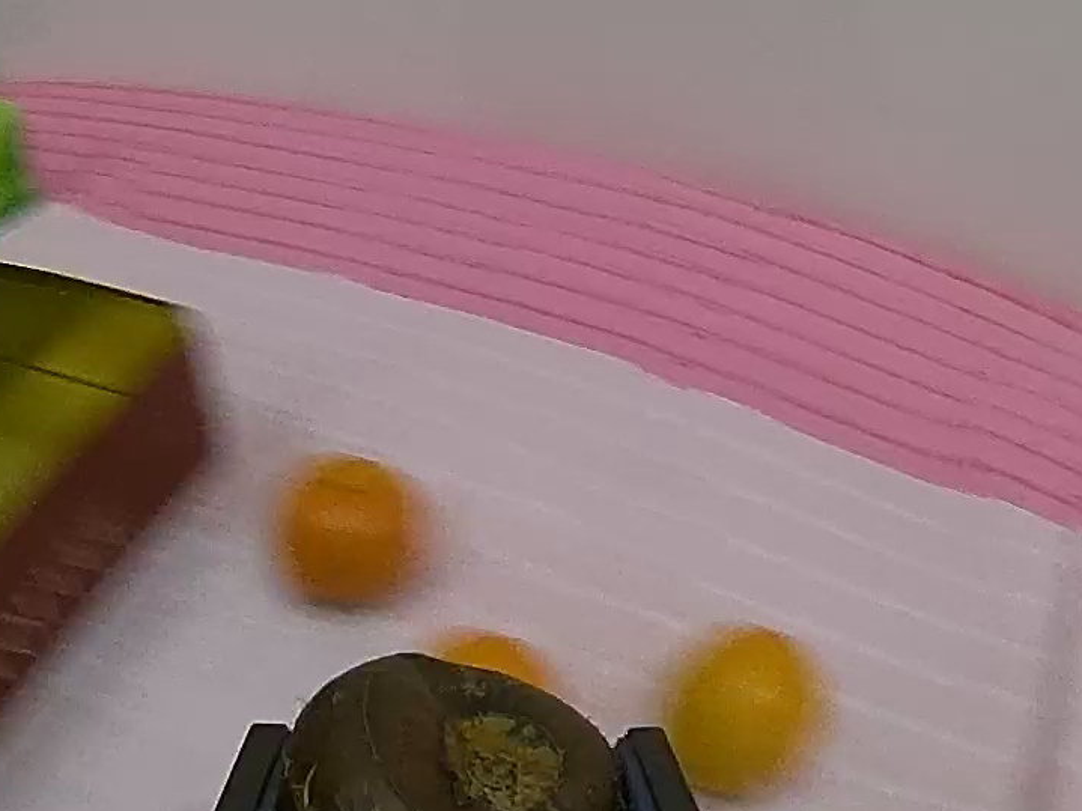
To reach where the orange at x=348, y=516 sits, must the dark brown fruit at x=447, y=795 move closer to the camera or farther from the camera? farther
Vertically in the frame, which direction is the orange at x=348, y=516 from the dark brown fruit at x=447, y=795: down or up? up
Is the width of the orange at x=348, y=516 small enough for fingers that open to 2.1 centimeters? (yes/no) no
